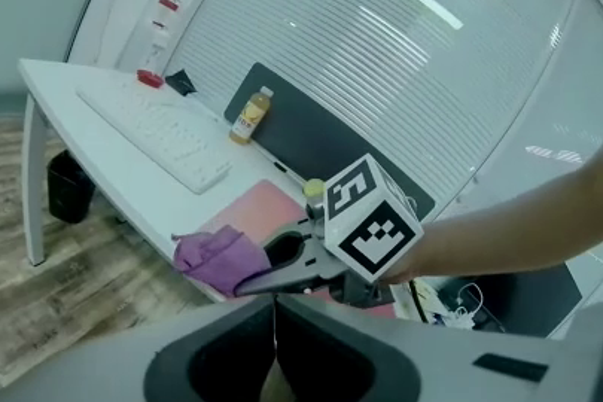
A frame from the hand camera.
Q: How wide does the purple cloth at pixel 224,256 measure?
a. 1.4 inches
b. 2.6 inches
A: b.
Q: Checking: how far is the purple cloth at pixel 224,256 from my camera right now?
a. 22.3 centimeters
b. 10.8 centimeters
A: a.
